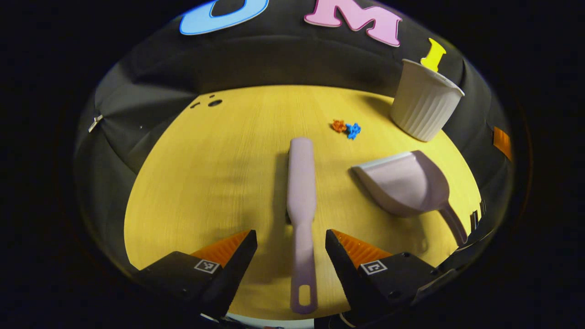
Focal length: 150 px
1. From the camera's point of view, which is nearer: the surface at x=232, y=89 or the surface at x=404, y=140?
That's the surface at x=404, y=140.
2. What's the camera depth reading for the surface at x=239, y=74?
It's 0.42 m away.
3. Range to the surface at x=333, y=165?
I'd say 0.26 m.
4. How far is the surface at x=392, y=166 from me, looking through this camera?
I'd estimate 0.25 m.
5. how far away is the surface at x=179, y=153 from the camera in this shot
0.27 m, roughly.
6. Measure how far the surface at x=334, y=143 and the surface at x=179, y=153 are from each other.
Around 0.36 m.
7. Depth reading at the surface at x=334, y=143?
0.30 m.
